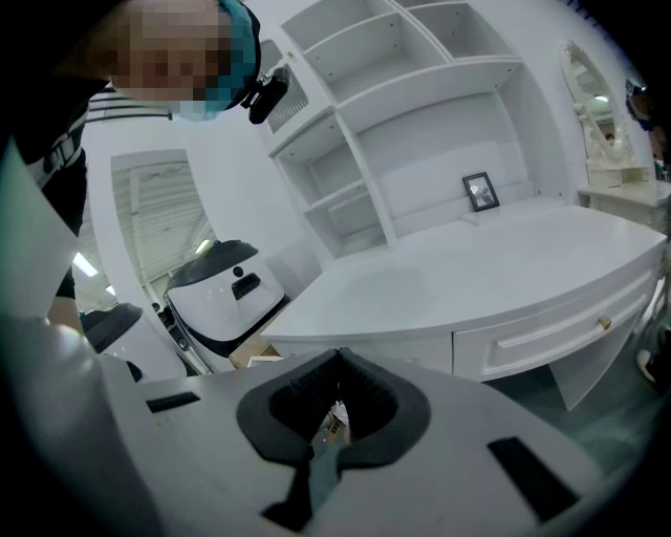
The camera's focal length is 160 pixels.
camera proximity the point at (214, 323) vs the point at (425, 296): the point at (425, 296)
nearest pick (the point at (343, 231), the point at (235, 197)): the point at (343, 231)
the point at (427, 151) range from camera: 532 millimetres
